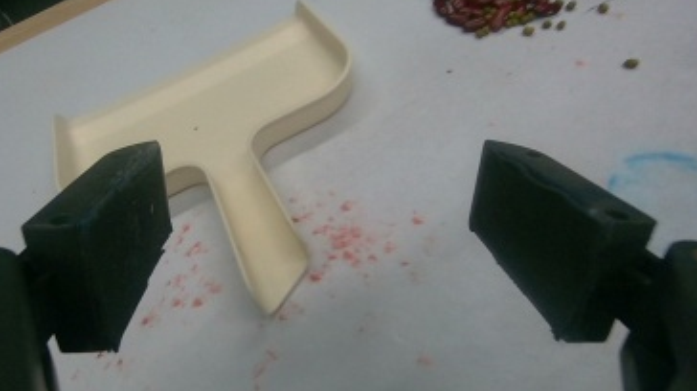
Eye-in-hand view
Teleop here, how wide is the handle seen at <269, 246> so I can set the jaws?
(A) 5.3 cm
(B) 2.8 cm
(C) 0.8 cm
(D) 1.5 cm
B
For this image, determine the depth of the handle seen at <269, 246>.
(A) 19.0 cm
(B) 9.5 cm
A
